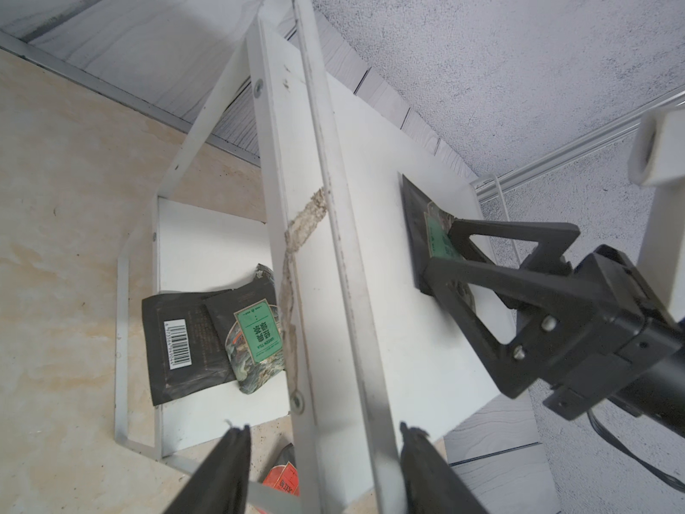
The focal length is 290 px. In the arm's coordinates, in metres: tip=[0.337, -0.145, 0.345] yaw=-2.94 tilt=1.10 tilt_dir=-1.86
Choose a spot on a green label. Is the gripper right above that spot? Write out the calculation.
Green label: at (254, 318)
Where the gripper would land: (315, 435)
Offset right in the image ≈ 0.064 m (measured in the arm's xy plane; from this camera angle, the point appears left of the landing spot)
Offset up in the image ≈ 0.085 m
Image right, in the arm's axes = (cos(yaw), sin(yaw)) = (cos(-2.94), sin(-2.94)) = (-0.980, -0.200)
Image up, in the arm's axes = (-sin(yaw), cos(yaw)) = (0.200, -0.980)
Move = offset right × image right + offset up × image up = 0.064 × (-0.980, -0.200) + 0.085 × (0.200, -0.980) = (-0.046, -0.096) m
Target = tip + move = (0.337, -0.145) + (-0.046, -0.096) = (0.291, -0.241) m
Length of the move = √((-0.046)² + (-0.096)²) = 0.106 m
Lined up (within 0.02 m)? 0.106 ≥ 0.02, so no
